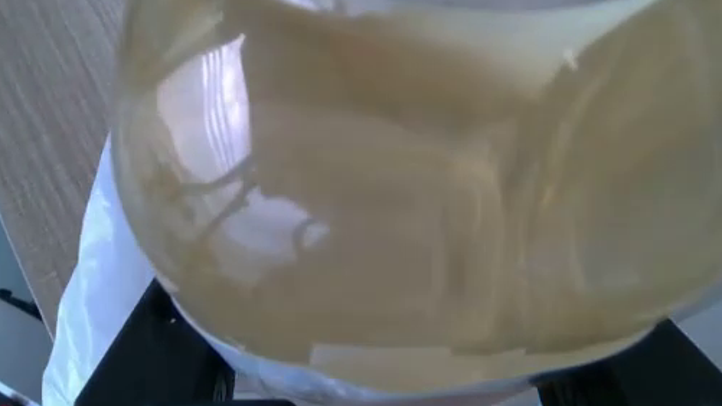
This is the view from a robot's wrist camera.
- What's the camera depth reading for the spot at x=19, y=74 (metres)?
- Depth: 0.227 m.
- Distance between the spot at x=715, y=324 and the spot at x=10, y=151 please
In metres, please.
- Approximately 0.344 m.
- If I'm looking through this camera, how far away is the spot at x=3, y=105 (metres)?
- Around 0.220 m.
